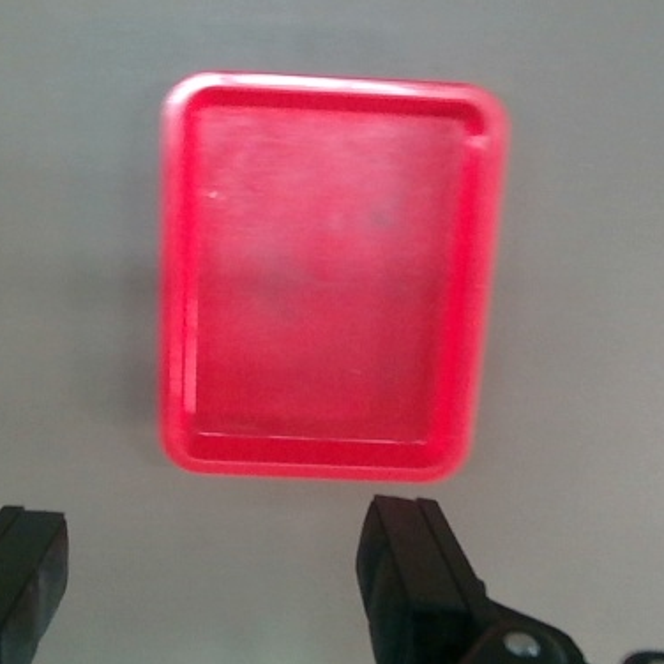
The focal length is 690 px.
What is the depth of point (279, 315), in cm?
58.6
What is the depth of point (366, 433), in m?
0.611
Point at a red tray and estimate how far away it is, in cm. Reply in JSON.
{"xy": [331, 203], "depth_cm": 56.6}
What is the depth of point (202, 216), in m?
0.567
